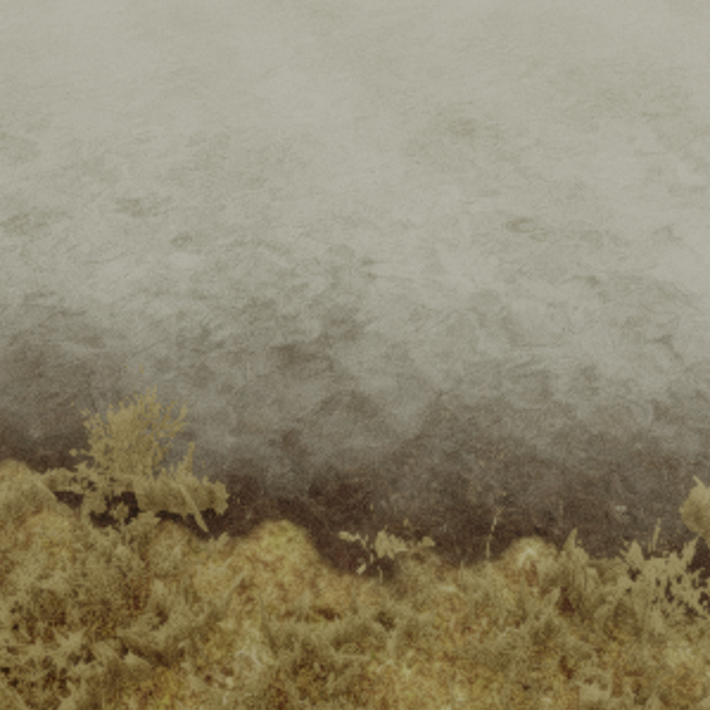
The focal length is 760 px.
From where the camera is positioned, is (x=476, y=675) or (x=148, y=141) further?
(x=148, y=141)

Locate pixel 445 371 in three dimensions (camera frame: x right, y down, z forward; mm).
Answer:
(602, 87, 5719)

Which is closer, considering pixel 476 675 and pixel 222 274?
pixel 476 675

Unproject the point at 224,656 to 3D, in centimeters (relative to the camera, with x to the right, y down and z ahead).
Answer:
(-71, 154, 407)

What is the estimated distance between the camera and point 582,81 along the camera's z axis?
30.6ft

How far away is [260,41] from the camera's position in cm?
1039

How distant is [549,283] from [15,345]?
14.3ft

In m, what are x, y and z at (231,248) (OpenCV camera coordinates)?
(-1.15, -0.99, 6.80)

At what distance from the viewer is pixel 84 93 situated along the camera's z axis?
921 cm

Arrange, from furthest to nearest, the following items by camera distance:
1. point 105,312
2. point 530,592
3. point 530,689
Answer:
point 105,312
point 530,592
point 530,689

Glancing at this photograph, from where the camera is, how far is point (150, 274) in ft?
21.3

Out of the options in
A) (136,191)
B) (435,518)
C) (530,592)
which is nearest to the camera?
(530,592)

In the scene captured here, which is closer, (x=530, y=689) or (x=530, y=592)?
(x=530, y=689)

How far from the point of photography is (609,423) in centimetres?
540

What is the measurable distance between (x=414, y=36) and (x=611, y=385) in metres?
6.66

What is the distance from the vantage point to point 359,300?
630 centimetres

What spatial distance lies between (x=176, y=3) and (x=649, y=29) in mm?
6928

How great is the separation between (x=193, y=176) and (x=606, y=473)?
488 cm

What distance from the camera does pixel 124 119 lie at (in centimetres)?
869

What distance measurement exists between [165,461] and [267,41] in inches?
295

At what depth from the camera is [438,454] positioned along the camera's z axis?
5144 mm

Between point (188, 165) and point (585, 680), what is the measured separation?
5954mm

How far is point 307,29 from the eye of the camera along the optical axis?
35.0ft
